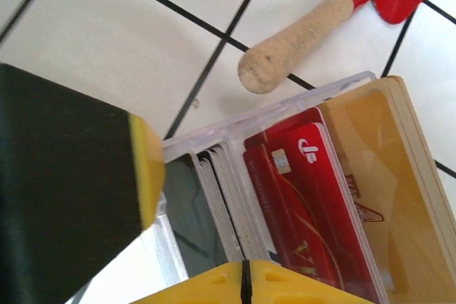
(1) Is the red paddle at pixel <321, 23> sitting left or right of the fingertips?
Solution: right
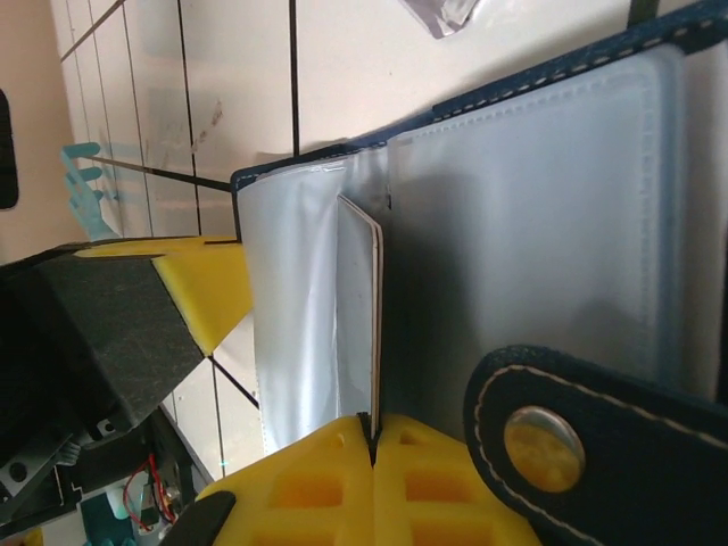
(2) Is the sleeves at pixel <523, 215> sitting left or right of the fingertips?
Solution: right
